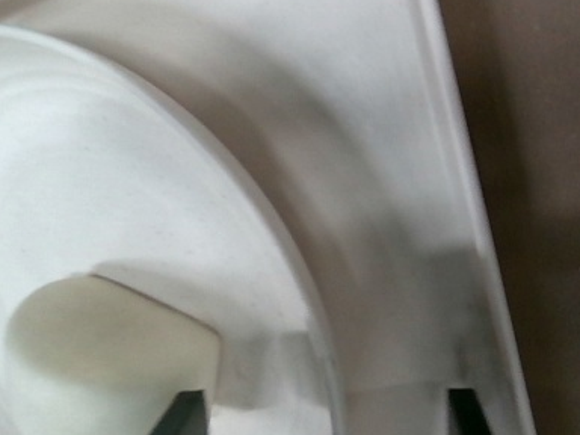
From this vantage point, how far off is the spot at (385, 21)?
Answer: approximately 5.2 in
Check which of the tray at (390, 136) and the bun at (104, 342) is farther from the camera.
Answer: the bun
distance camera the spot at (301, 375)
Answer: approximately 7.1 in
Now find how far the tray at (390, 136) is from the bun at (104, 342).
Answer: approximately 3.9 in
In the actual world, the spot at (132, 92) is how far from the spot at (404, 0)?
Answer: approximately 3.3 in
Of the spot at (404, 0) and the spot at (248, 168), which has the smaller depth?
Answer: the spot at (404, 0)
quick q: the spot at (549, 218) farther from cam than the spot at (292, 168)? Write 1 for yes and 0 for no.
Answer: 0
